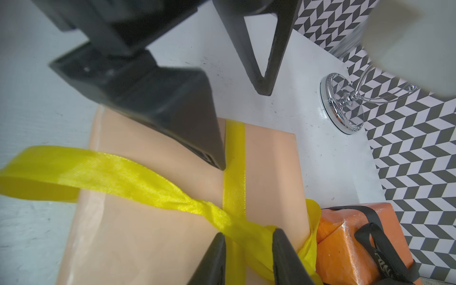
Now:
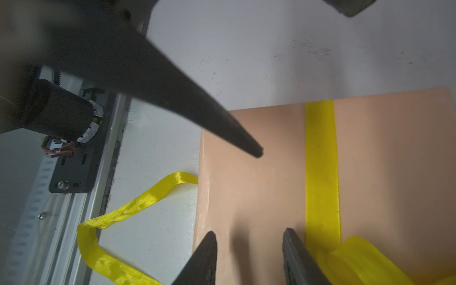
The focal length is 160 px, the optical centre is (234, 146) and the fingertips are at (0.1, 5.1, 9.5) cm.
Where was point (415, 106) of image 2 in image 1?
[284, 144]
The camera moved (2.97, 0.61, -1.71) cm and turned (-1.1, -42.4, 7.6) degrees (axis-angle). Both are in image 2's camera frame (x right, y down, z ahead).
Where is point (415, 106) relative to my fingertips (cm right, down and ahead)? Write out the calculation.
Same point in image 1: (284, 144)
Lens distortion: small
Corrected for the turn = (284, 144) rotated by (1.1, 42.4, -7.6) degrees = (506, 112)
Shift in x = 506 - 415 = 91 px
Pixels from centre = 506 - 234 = 272 px
Depth = (focal length * move right - pixels from centre * move ahead) / shift = (160 * 2.97 - 272 * (-1.71)) / 91 = (475.2 - (-465.12)) / 91 = 940.32 / 91 = 10.3 cm
Right of the camera ≈ 11.7 cm
Down from the camera ≈ -2.4 cm
From the fingertips = (right, down, depth) - fingertips = (11.7, -2.4, 10.3) - (0.1, 5.1, 9.5) = (11.6, -7.5, 0.8) cm
Between the fingers? no
